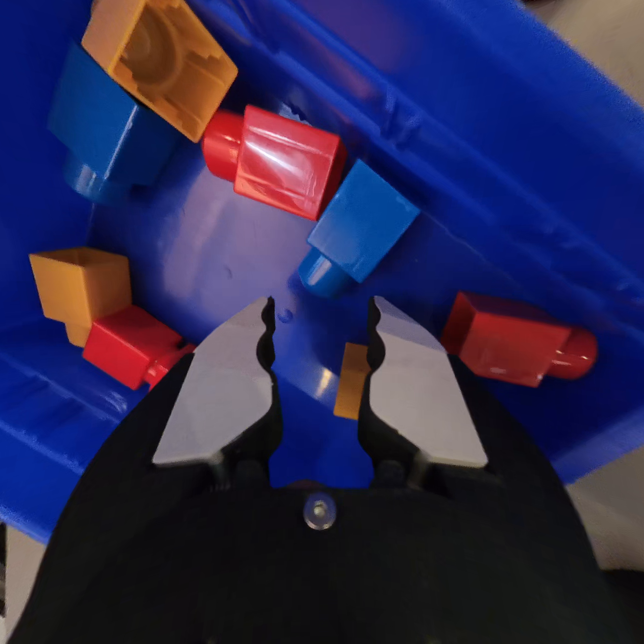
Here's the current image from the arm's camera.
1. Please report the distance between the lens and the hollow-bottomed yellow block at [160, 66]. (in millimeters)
Maybe 116 millimeters.
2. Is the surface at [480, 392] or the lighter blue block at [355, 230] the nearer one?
the surface at [480, 392]
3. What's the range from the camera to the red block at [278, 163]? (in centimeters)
Roughly 11 centimeters.
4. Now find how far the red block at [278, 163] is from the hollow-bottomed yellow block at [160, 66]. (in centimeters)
Close to 7 centimeters.
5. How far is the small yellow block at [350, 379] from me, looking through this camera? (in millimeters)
143 millimeters from the camera.
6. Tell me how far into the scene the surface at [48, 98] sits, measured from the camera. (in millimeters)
Roughly 114 millimeters from the viewpoint.
